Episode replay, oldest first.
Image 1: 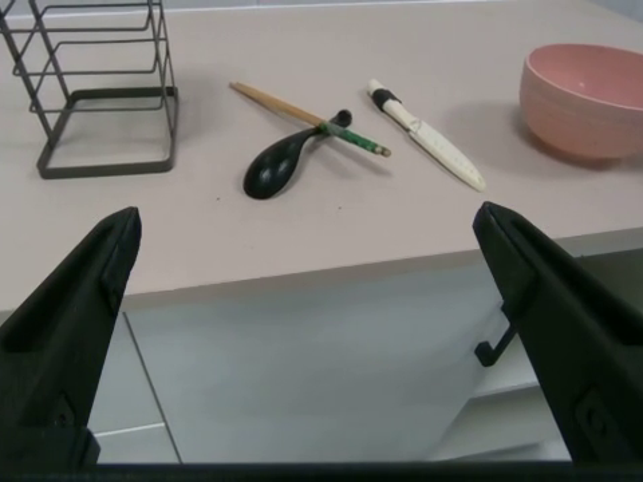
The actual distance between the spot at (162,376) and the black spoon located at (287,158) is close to 0.22 m.
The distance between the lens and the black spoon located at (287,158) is 0.37 m.
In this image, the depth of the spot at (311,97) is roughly 0.51 m.
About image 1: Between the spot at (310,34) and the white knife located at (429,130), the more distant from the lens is the spot at (310,34).
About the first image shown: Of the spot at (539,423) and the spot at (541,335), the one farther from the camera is the spot at (539,423).
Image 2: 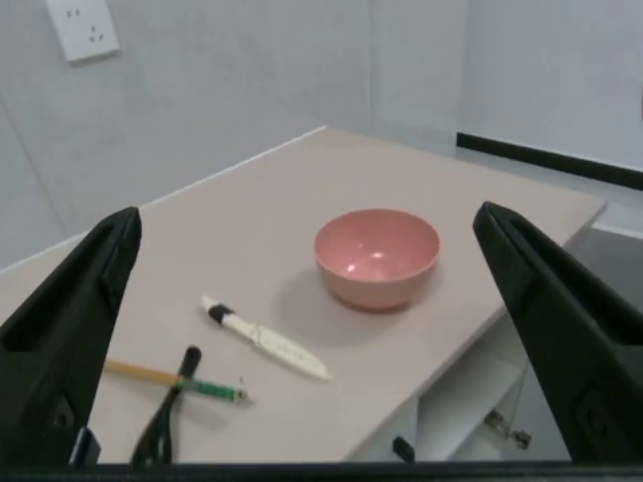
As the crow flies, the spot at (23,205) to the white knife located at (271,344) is 0.48 m.
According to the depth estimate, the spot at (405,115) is 1.30 m from the camera.
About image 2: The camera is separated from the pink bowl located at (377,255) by 0.59 m.
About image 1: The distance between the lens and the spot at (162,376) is 0.38 m.
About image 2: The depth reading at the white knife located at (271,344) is 0.48 m.
